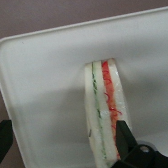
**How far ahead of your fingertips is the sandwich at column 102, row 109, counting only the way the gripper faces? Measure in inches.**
2.9in

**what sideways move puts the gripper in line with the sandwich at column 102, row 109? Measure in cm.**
right 4.5cm

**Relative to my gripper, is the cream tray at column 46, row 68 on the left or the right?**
left

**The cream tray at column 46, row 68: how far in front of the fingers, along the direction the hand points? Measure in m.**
0.129m

